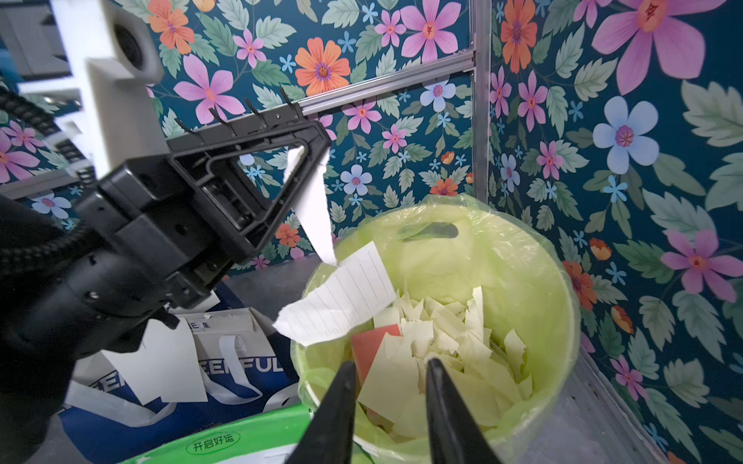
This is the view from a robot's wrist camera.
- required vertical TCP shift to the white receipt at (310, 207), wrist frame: 0.028 meters up
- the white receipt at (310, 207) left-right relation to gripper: left
